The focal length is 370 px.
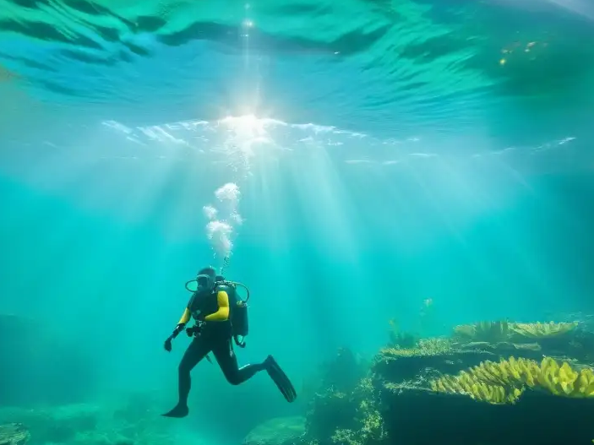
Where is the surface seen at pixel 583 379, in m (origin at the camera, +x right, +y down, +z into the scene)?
(3.93, 2.19, 5.73)

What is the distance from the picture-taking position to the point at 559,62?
44.7ft

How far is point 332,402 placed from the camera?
44.8ft

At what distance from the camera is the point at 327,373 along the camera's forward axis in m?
18.9

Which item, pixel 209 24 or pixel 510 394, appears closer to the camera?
pixel 510 394

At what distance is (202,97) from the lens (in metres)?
15.6

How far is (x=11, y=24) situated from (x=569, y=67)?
18.4 meters

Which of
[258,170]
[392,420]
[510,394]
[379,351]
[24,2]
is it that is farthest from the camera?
[258,170]

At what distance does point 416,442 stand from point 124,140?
22844 millimetres

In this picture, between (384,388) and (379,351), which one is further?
(379,351)

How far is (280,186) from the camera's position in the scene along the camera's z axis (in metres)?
34.1

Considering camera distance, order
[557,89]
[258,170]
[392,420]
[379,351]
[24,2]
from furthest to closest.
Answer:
1. [258,170]
2. [557,89]
3. [379,351]
4. [24,2]
5. [392,420]

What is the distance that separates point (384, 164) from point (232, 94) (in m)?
16.1

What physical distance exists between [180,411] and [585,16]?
14.4 metres

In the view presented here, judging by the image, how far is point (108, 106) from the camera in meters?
17.0

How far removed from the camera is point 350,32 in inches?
442

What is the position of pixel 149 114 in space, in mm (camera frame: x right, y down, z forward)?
(-7634, -5527, 17977)

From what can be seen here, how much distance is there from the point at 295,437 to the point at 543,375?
893cm

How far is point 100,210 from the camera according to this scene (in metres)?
51.2

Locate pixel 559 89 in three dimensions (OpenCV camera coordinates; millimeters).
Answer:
(10188, -5273, 15998)

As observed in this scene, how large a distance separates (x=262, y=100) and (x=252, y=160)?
11.2 metres

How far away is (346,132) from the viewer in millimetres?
21118

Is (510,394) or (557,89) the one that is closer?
(510,394)
